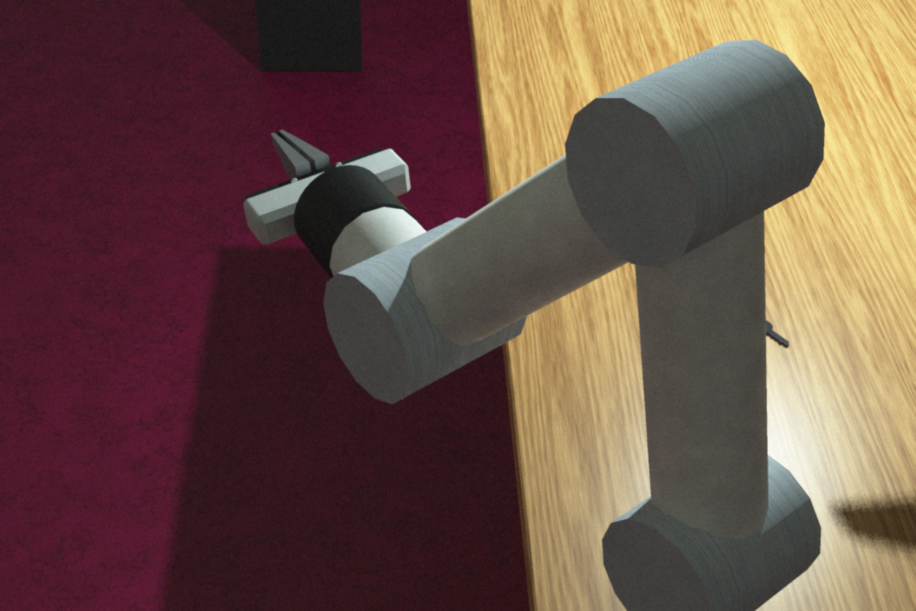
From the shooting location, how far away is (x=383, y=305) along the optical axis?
744 mm

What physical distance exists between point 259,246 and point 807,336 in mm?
1450

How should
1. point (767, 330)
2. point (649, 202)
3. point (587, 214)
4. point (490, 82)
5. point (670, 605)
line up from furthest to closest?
1. point (490, 82)
2. point (767, 330)
3. point (670, 605)
4. point (587, 214)
5. point (649, 202)

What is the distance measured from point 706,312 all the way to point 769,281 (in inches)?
25.22

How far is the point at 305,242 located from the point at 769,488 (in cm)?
34.0

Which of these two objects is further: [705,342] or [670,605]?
[670,605]

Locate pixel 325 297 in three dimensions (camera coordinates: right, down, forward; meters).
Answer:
(-0.081, -0.005, 0.798)

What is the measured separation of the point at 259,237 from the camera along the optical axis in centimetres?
88.0

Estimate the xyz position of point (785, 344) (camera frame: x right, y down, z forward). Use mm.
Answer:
(296, 35, 1181)

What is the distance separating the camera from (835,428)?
3.621 ft

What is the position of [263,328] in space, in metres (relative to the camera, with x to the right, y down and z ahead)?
(-0.339, 0.039, 2.281)

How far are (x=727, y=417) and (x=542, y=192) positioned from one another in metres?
0.149

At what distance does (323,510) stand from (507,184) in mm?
778

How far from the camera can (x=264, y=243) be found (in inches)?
34.76

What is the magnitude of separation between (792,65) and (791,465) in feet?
1.706

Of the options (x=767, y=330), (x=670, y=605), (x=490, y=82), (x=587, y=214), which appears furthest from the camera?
(x=490, y=82)

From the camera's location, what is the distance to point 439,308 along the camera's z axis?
746 mm

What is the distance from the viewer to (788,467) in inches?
41.99

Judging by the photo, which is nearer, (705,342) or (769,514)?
(705,342)

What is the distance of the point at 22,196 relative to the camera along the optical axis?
256.1 centimetres

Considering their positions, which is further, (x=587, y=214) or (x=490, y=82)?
(x=490, y=82)

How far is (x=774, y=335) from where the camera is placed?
1190 millimetres

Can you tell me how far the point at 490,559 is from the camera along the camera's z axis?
6.238 feet
